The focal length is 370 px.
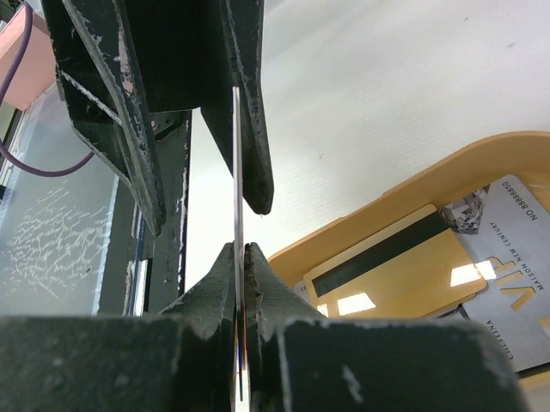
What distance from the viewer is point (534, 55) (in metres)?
0.235

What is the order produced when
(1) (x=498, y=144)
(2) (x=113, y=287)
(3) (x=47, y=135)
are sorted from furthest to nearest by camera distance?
(3) (x=47, y=135), (2) (x=113, y=287), (1) (x=498, y=144)

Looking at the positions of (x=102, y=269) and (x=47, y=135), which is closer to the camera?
(x=102, y=269)

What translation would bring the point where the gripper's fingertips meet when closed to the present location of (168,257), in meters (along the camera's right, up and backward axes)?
(-0.087, -0.031, -0.195)

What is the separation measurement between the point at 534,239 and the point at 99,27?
0.205m

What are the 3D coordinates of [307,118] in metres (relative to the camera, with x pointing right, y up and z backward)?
(0.027, 0.074, -0.319)

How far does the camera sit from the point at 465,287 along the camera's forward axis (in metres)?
0.191

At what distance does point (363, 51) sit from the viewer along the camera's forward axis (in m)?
0.314

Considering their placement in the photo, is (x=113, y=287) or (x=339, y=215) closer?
(x=339, y=215)

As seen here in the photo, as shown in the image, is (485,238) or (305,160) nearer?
(485,238)

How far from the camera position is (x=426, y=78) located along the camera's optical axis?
270mm

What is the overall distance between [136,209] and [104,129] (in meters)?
0.267

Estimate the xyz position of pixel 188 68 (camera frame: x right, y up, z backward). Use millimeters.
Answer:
(-39, 61, -162)

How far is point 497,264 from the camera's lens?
0.621 feet

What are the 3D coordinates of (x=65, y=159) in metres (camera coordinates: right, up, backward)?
(-0.342, 0.076, -0.578)

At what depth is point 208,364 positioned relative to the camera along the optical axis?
1.81 inches

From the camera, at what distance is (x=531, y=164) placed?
19.1cm

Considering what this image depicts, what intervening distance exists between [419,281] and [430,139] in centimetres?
9.8

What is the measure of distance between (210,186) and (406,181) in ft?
0.660

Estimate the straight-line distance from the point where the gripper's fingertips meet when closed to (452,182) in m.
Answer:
0.126

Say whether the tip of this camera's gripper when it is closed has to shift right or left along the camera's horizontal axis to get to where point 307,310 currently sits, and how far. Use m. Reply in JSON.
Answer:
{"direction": "right", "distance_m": 0.021}

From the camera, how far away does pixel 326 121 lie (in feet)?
1.001

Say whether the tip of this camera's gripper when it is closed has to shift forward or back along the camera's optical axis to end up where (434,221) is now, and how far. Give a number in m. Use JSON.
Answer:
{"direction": "forward", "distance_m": 0.063}

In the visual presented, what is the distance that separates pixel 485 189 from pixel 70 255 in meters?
0.441

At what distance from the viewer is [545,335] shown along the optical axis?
169mm

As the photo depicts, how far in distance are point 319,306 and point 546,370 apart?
10.9cm

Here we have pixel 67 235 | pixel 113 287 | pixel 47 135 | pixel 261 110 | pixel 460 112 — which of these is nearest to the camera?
pixel 261 110
